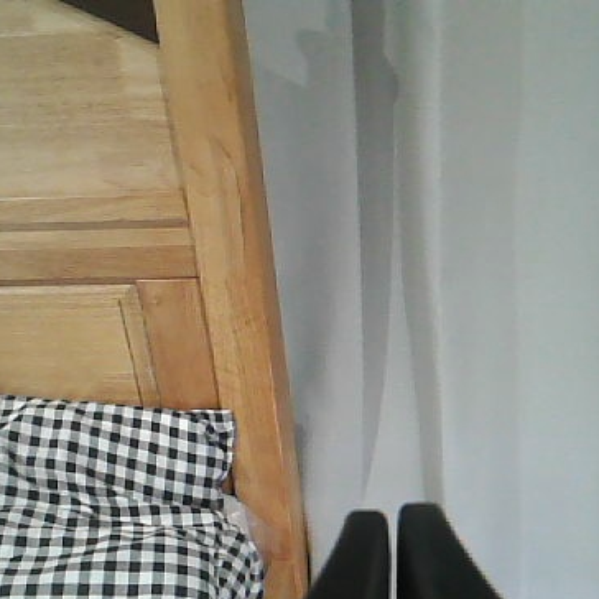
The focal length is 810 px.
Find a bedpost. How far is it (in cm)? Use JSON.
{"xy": [206, 78], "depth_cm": 70.5}
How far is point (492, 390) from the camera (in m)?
0.90
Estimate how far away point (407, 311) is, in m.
0.89
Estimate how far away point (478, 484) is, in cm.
93.2
